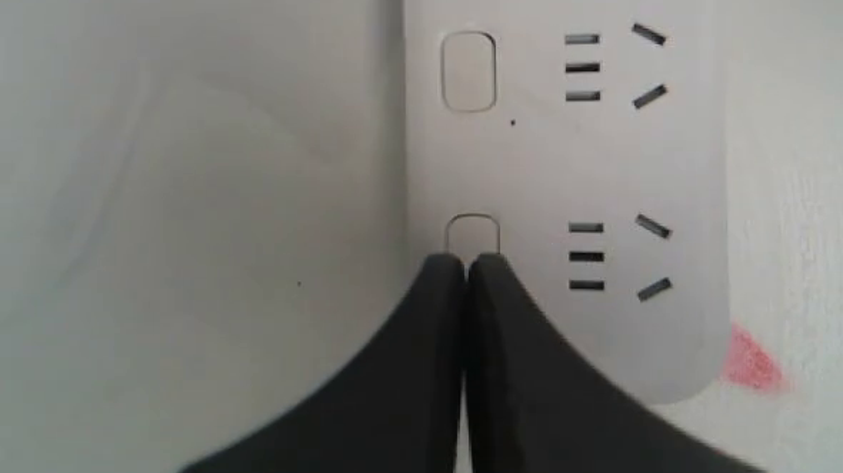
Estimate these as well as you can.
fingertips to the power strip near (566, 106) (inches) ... 2.4
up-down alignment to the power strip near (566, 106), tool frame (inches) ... up by 1.1
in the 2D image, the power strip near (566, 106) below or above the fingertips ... above
